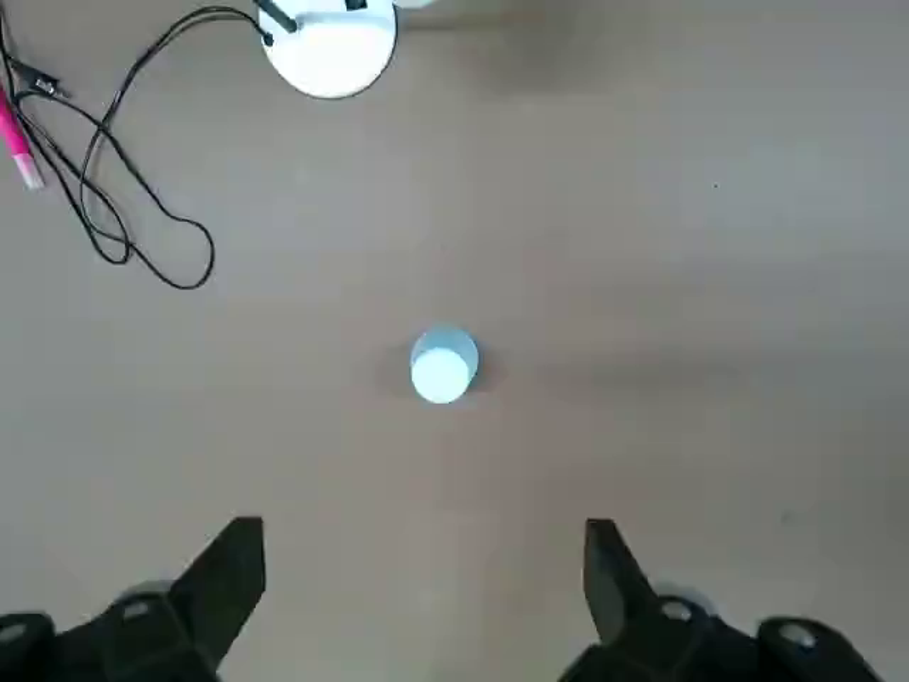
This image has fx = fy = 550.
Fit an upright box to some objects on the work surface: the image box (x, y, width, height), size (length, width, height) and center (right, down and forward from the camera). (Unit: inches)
1. light blue cylinder: [410, 325, 70, 80]; [2.6, 2.6, 3.2]; [-0.3, 0.9, 23.0] in

